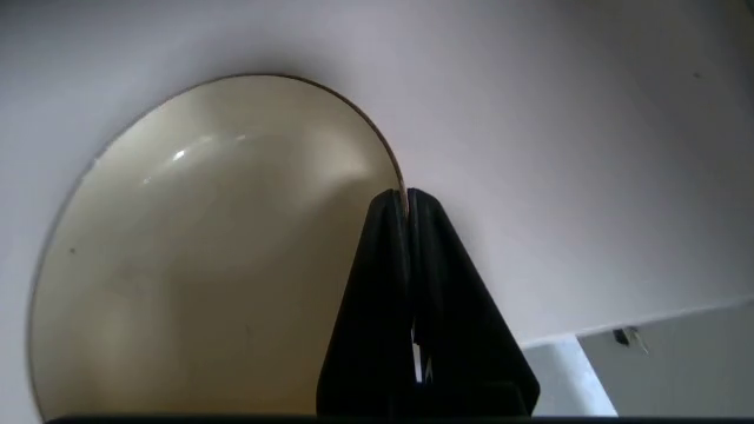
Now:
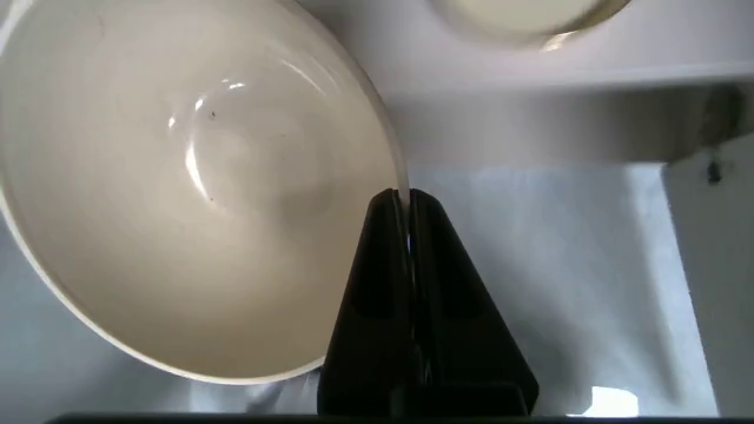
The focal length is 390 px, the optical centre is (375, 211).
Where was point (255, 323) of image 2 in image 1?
out of view
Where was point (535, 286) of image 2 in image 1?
out of view
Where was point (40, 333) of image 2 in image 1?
out of view
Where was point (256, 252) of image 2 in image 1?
out of view
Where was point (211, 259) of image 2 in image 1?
out of view
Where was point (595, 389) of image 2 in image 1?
out of view
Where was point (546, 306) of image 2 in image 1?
out of view
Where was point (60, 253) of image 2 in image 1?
out of view
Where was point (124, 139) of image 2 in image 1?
out of view
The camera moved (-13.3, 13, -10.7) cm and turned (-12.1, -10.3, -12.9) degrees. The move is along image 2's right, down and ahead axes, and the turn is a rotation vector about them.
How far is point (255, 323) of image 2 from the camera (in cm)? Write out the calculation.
In image 1: out of view, so can't triangulate
Estimated depth ≈ 16.8 cm
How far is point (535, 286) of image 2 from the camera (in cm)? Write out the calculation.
In image 1: out of view, so can't triangulate
Estimated depth ≈ 63.6 cm
